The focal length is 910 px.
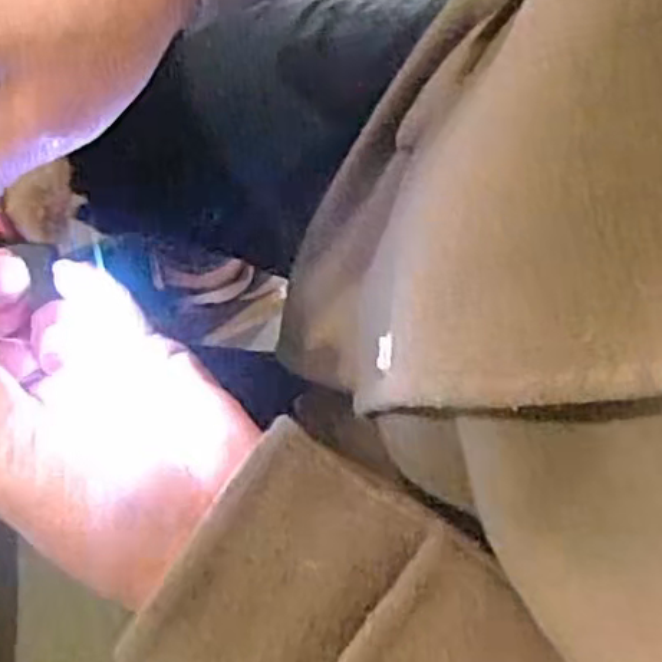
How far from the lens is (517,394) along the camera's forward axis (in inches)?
9.03

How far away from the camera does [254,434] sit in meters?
0.279

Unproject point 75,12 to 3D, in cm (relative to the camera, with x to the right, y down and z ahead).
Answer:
(-7.2, -9.0, 24.1)

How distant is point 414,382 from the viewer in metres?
0.252

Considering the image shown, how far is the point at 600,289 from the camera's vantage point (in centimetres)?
21.7

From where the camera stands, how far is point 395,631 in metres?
0.260

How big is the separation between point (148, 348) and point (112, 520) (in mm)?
68

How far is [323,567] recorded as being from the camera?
260mm

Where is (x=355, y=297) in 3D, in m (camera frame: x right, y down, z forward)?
(0.009, -0.016, 0.408)

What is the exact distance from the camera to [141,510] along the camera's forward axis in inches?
10.10

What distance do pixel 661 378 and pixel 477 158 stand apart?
0.067 meters

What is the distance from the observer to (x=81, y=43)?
9.60 inches

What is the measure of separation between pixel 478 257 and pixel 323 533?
0.089 meters

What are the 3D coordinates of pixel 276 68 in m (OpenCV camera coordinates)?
(-0.029, -0.138, 0.462)

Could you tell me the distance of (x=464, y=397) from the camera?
0.238m
